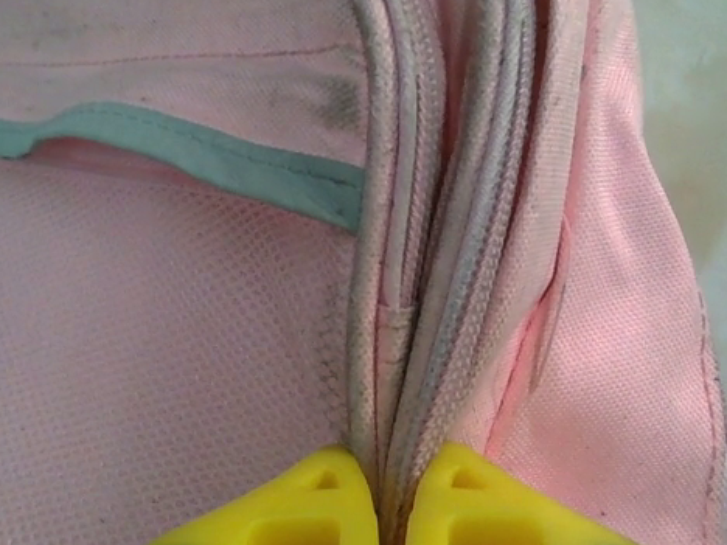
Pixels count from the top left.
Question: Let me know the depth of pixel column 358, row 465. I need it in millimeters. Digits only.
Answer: 87

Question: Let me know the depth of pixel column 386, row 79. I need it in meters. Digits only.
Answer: 0.10

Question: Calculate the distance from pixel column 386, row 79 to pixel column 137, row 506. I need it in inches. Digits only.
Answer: 3

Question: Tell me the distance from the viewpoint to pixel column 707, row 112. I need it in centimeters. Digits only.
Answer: 17

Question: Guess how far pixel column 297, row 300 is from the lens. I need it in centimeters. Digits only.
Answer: 11

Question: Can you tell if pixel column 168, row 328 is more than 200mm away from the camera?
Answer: nope

